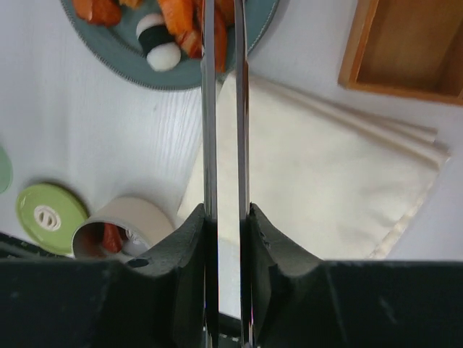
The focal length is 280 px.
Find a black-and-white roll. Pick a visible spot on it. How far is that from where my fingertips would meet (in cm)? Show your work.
Where the fingertips would meet: at (227, 207), depth ≈ 14.9 cm
Black-and-white roll: at (163, 54), depth ≈ 25.8 cm
Ahead = object depth - fingertip depth = 25.8 - 14.9 = 10.9 cm
Right of the fingertips ≈ -6.1 cm
Down from the fingertips ≈ -12.8 cm
Total distance = √(ahead² + right² + down²) = √(10.9² + (-6.1)² + (-12.8)²) = 17.9 cm
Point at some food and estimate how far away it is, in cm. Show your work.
Position in the image: (100, 12)
Edge pixels: (77, 13), (121, 13)
Size in the image = 121 - 77 = 44 px
Real size ≈ 3.9 cm
Distance from the camera = focal length · real size / size in the image = 280 · 3.9 / 44 = 24.8 cm
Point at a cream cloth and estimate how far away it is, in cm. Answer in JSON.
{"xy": [343, 177], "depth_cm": 28.7}
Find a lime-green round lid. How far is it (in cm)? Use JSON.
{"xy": [51, 213], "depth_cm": 40.3}
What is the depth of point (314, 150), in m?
0.284
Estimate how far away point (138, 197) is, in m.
0.376
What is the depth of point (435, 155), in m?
0.270
